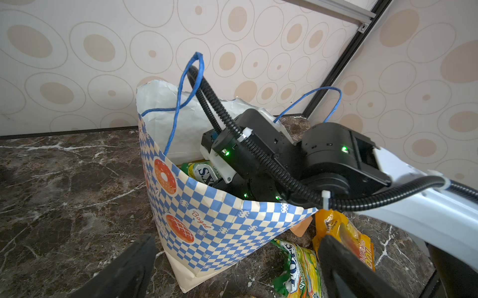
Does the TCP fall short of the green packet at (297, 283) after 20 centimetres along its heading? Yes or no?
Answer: No
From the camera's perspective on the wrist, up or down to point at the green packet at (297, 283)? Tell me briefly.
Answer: Should be down.
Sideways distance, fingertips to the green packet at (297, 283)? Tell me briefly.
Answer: Maybe 12.2 centimetres to the right.
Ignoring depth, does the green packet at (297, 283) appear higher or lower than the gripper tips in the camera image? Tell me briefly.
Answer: The green packet at (297, 283) is lower in the camera image.
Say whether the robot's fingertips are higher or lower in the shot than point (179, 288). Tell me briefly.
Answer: The robot's fingertips are higher in the shot.
